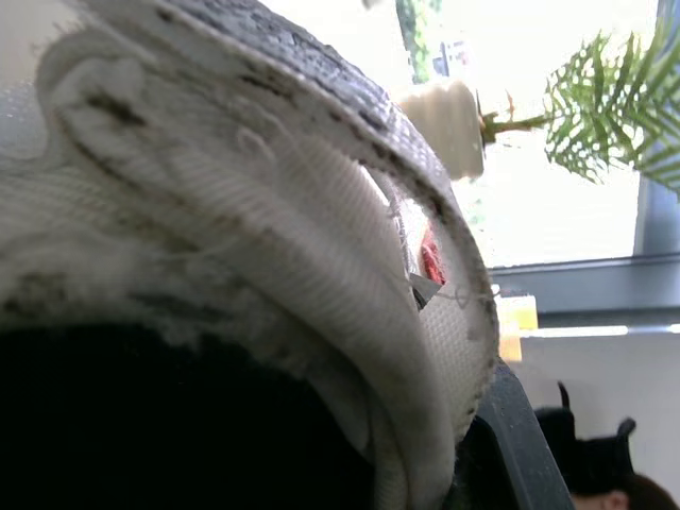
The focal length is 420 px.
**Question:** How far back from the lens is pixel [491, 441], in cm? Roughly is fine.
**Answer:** approximately 6 centimetres

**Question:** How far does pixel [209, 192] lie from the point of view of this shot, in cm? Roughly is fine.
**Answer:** approximately 5 centimetres

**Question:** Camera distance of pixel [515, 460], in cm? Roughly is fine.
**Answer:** approximately 5 centimetres

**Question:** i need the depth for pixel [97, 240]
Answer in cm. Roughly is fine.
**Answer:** approximately 5 centimetres

